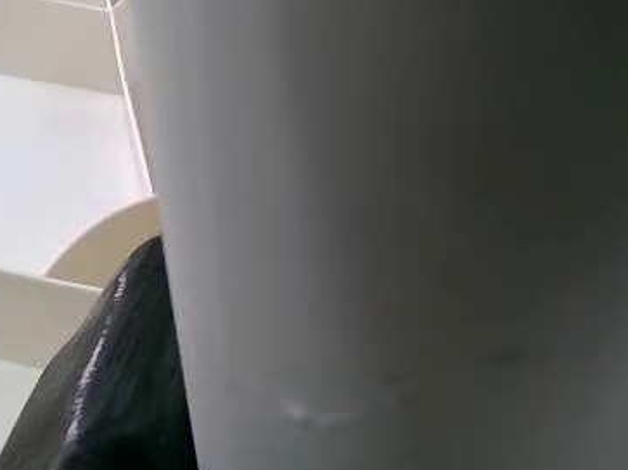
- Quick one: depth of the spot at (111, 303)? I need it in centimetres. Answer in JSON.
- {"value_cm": 6.7}
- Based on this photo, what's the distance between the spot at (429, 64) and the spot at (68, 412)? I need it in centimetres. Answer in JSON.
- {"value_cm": 4.0}
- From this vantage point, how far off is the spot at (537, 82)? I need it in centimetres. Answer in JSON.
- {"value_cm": 4.7}
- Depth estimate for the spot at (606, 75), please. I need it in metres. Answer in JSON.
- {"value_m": 0.047}
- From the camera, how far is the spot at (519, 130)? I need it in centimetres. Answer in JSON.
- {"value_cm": 4.9}
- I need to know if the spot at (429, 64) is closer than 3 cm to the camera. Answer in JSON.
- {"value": false}
